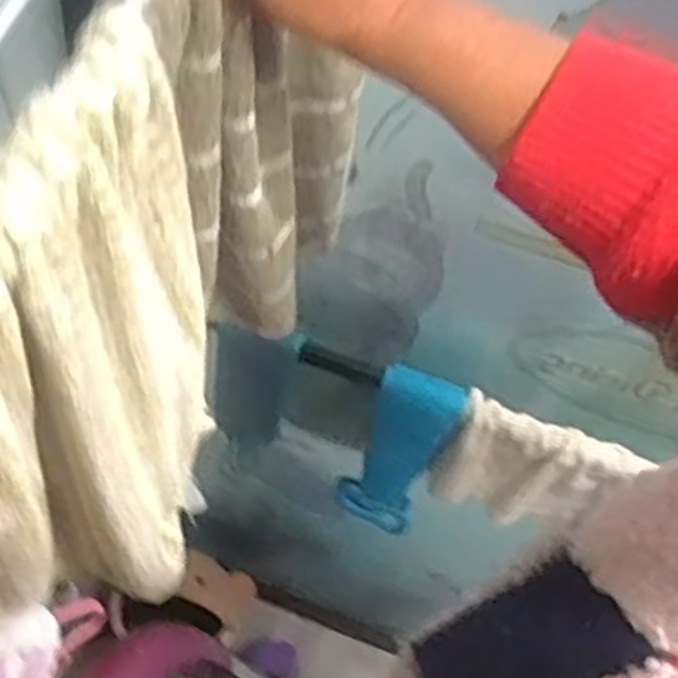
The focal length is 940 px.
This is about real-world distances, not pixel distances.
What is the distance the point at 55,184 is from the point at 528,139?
216mm

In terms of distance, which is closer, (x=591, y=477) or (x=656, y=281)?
(x=656, y=281)

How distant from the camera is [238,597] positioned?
1.73 m

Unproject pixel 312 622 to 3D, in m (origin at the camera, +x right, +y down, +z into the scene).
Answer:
(-0.053, 0.582, 1.887)

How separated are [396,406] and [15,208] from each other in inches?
29.10

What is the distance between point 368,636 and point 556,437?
42.19 inches

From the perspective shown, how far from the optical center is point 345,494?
1.25 metres

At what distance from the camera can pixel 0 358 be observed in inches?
13.23

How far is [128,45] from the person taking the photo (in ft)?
1.22

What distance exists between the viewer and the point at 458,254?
0.88 meters

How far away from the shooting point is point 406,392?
3.311ft

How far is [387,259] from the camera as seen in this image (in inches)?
35.82

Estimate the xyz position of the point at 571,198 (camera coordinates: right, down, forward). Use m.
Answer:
(0.100, -0.060, 0.443)

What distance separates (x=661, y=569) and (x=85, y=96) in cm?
25.6

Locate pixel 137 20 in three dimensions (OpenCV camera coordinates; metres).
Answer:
(-0.080, -0.123, 0.376)

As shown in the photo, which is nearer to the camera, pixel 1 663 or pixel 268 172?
pixel 1 663

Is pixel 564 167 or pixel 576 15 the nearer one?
pixel 564 167

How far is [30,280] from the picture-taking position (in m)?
0.33

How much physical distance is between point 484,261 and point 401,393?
19.4cm

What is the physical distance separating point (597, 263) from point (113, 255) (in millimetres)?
218

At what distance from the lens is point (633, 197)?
43.3 cm

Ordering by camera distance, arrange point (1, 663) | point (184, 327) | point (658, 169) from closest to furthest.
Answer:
point (1, 663) < point (658, 169) < point (184, 327)

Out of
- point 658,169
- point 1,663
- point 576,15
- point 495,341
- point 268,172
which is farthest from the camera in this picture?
point 495,341
